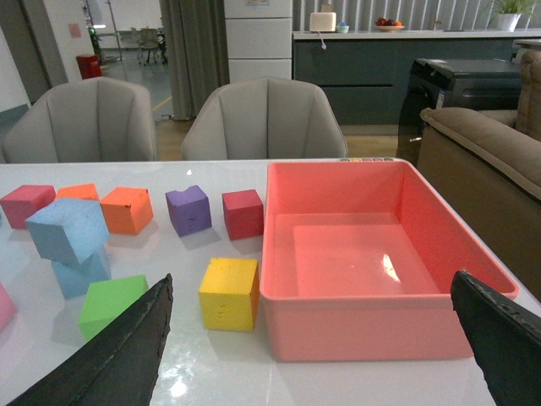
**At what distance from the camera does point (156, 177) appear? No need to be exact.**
80 cm.

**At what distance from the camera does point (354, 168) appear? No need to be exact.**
59 cm.

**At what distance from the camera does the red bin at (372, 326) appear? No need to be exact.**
33 cm.

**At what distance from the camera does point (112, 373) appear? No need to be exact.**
7 cm.

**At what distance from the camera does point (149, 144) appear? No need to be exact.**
100 cm.

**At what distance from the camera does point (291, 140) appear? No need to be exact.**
105 cm.

